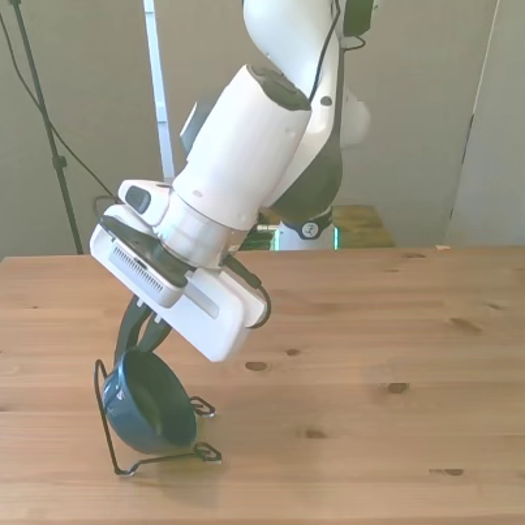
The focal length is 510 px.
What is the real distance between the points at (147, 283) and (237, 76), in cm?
21.6
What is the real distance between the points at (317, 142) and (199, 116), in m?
0.132
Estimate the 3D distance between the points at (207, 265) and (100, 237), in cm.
13.5
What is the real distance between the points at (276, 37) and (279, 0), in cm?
3.9
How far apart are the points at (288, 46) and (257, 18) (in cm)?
5.1
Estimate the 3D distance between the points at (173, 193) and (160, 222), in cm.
3.0
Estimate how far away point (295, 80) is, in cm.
64.3
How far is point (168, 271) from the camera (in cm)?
51.2
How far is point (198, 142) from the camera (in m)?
0.453
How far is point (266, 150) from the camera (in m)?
0.432
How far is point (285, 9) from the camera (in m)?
0.598
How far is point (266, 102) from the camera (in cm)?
41.9
